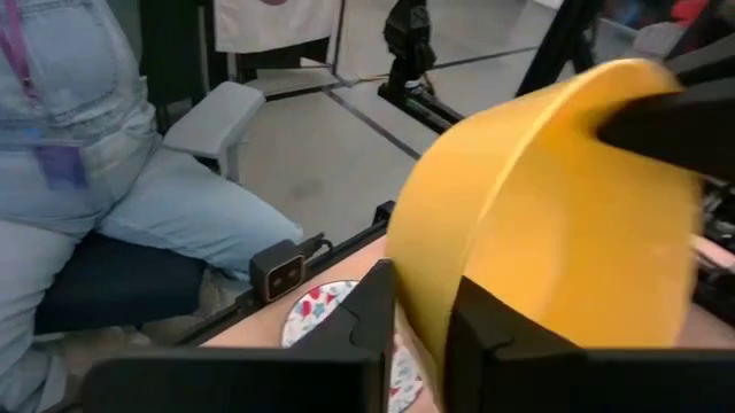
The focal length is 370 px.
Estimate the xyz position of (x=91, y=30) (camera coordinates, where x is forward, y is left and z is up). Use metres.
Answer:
(0.490, 0.371, 0.239)

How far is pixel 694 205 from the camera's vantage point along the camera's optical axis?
0.13 m

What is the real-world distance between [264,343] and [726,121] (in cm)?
33.5

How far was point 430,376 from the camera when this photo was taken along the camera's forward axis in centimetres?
8.5

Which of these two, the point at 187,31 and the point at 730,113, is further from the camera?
the point at 187,31

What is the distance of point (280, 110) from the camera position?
8.029ft

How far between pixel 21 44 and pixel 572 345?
0.63 meters

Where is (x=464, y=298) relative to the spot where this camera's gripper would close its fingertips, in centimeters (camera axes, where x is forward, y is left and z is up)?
(-3.3, -0.9, 0.0)

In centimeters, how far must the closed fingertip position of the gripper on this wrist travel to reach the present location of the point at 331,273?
30.6

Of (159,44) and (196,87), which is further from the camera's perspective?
(196,87)

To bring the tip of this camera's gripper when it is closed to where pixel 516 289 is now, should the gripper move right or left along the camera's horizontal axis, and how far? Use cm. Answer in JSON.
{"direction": "right", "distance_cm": 4.9}

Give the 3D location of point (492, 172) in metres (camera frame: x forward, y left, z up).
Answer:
(0.075, -0.025, 0.007)

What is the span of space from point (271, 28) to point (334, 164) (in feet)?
3.40

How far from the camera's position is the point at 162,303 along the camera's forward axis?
25.99 inches

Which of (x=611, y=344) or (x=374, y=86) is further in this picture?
(x=374, y=86)

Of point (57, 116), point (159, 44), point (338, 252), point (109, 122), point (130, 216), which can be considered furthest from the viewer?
point (159, 44)

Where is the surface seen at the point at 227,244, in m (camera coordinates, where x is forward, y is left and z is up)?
(0.684, 0.260, -0.066)

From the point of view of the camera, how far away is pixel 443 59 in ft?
11.47

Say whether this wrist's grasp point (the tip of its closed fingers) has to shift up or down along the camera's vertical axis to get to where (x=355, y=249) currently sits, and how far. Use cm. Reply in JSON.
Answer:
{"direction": "down", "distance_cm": 2.9}

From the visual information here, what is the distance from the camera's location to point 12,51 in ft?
1.44

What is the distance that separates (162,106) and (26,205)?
0.33 meters

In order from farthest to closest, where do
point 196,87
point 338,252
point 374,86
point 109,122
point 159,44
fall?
point 374,86 > point 196,87 > point 159,44 > point 109,122 > point 338,252

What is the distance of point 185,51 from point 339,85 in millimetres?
2258

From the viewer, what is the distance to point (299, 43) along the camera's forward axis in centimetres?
259.0

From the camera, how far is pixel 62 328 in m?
0.62

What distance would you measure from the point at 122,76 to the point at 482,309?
0.66 meters

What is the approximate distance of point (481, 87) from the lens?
3179mm
